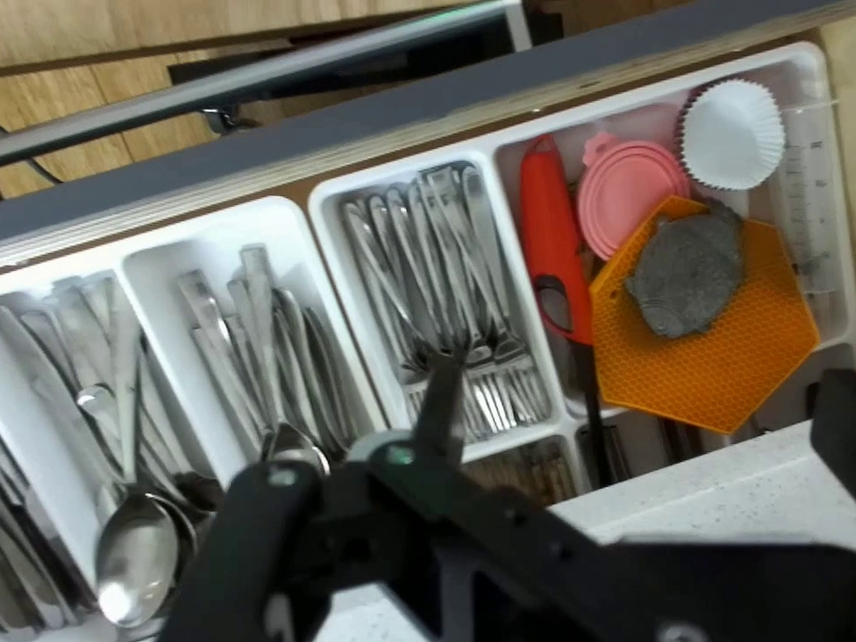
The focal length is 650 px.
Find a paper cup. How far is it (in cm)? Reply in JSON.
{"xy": [733, 135], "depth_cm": 45.4}
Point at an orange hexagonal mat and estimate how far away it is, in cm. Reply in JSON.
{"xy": [695, 374], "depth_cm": 49.4}
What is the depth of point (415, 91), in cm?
35.0
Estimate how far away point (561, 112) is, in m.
0.431
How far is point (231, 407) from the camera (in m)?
0.488
